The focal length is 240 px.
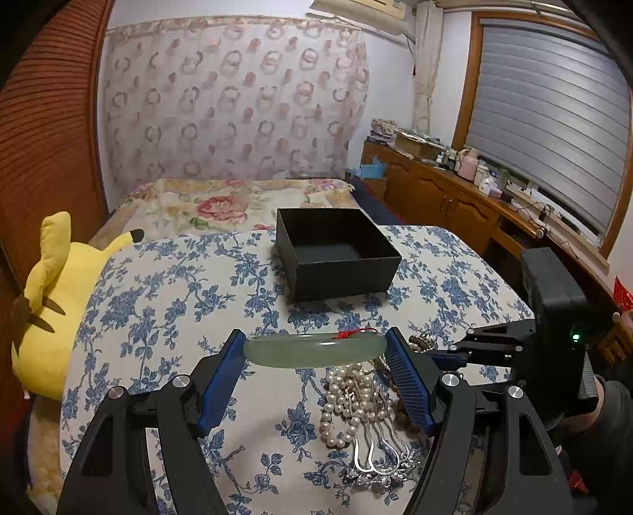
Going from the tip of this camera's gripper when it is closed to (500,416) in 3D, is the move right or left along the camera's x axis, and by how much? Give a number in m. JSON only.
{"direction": "right", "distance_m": 0.063}

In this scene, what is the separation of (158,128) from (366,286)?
209.7cm

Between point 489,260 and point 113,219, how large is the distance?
2103mm

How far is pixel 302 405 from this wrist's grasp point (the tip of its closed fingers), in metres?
0.095

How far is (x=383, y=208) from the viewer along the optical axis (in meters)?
1.284

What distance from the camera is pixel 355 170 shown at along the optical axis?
1991mm

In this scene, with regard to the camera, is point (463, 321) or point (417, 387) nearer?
point (417, 387)

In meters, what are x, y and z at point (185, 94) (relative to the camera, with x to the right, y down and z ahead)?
(-1.032, -1.381, 1.337)

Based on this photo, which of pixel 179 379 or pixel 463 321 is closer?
pixel 179 379

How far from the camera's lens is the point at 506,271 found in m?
1.314

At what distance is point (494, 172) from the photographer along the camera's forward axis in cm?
134.2

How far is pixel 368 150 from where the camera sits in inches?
83.55

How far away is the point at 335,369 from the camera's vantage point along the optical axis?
0.210m

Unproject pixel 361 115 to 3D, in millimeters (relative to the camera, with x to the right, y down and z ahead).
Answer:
(421, -1445, 1938)

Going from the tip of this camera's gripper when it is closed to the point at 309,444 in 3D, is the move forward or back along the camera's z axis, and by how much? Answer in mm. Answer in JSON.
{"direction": "forward", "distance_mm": 25}

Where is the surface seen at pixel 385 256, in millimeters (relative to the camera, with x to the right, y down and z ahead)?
(89, -17, 306)

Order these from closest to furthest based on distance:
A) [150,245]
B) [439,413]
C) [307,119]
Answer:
1. [439,413]
2. [150,245]
3. [307,119]

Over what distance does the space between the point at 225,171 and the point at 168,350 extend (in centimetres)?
203.4

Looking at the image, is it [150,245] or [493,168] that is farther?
[493,168]

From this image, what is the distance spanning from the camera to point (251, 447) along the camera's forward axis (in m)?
0.146

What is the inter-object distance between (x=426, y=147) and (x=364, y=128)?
77.6 cm

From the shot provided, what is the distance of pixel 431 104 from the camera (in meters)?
1.684

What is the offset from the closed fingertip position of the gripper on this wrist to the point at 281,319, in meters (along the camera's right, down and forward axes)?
(-0.037, 0.019, 0.122)

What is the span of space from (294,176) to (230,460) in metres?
2.251

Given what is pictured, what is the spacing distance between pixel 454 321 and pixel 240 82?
2.105 meters

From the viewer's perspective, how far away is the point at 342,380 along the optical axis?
0.195 m

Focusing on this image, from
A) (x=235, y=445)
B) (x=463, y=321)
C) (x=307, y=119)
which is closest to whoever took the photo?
(x=235, y=445)
